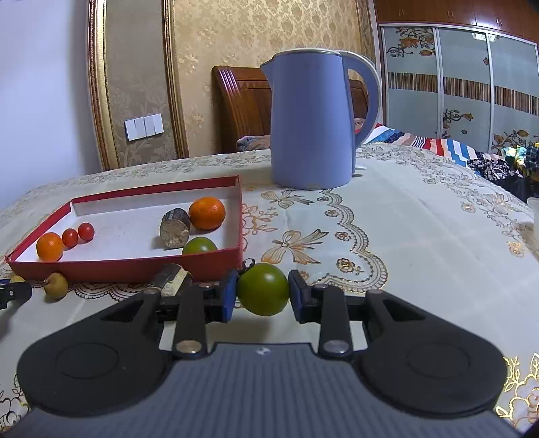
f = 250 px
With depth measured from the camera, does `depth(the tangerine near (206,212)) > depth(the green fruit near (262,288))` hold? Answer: yes
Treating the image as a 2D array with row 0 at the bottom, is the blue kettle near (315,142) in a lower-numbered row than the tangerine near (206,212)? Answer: no
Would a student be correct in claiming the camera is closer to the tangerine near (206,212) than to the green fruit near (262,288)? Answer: no
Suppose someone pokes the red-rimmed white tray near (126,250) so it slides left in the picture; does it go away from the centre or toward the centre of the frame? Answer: away from the centre
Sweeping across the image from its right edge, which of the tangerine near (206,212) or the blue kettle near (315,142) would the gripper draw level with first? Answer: the blue kettle
